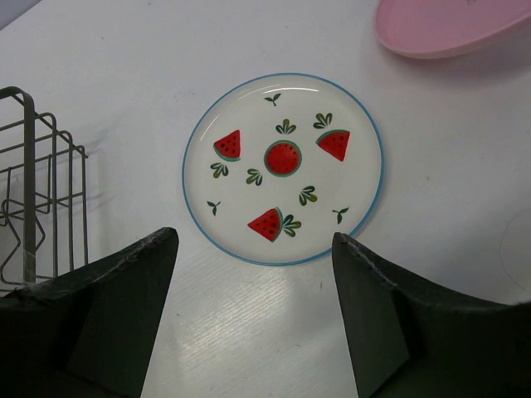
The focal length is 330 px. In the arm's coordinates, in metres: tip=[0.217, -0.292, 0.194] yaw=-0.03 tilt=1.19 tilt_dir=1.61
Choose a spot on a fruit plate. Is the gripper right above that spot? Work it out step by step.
Fruit plate: pixel (283, 163)
Spot straight below the gripper: (292, 272)
Offset right in the image ≈ -0.007 m
Offset up in the image ≈ 0.111 m
Image right, in the arm's axes = (cos(yaw), sin(yaw)) = (cos(-0.03), sin(-0.03)) = (1.000, -0.030)
Image up, in the arm's axes = (-sin(yaw), cos(yaw)) = (0.030, 1.000)
Move = offset right × image right + offset up × image up = -0.007 × (1.000, -0.030) + 0.111 × (0.030, 1.000) = (-0.004, 0.111) m
Goal = tip + move = (0.217, -0.292) + (-0.004, 0.111) = (0.213, -0.181) m
Length of the move = √((-0.004)² + 0.111²) = 0.111 m
Lined up (within 0.02 m)? 0.111 ≥ 0.02, so no
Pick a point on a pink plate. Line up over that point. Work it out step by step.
Pink plate: pixel (413, 28)
Spot straight below the gripper: (292, 272)
Offset right in the image ≈ 0.138 m
Offset up in the image ≈ 0.258 m
Image right, in the arm's axes = (cos(yaw), sin(yaw)) = (cos(-0.03), sin(-0.03)) = (1.000, -0.030)
Image up, in the arm's axes = (-sin(yaw), cos(yaw)) = (0.030, 1.000)
Move = offset right × image right + offset up × image up = 0.138 × (1.000, -0.030) + 0.258 × (0.030, 1.000) = (0.146, 0.254) m
Goal = tip + move = (0.217, -0.292) + (0.146, 0.254) = (0.363, -0.038) m
Length of the move = √(0.146² + 0.254²) = 0.293 m
Lined up before moving (within 0.02 m)? 0.293 ≥ 0.02, so no
